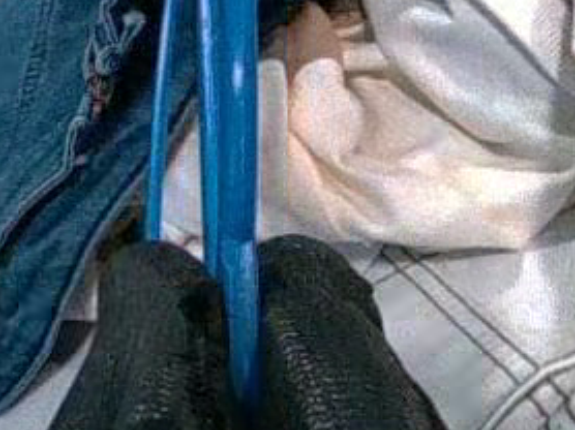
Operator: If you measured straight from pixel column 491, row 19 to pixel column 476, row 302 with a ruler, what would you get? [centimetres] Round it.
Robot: Approx. 8 centimetres.
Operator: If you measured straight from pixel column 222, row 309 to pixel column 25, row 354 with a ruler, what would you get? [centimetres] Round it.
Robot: Approx. 21 centimetres.
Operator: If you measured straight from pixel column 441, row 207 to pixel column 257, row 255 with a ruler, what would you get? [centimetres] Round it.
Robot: Approx. 16 centimetres.
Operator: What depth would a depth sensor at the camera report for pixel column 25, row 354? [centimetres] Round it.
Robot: Approx. 27 centimetres.
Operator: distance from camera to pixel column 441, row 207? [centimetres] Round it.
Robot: Approx. 25 centimetres.
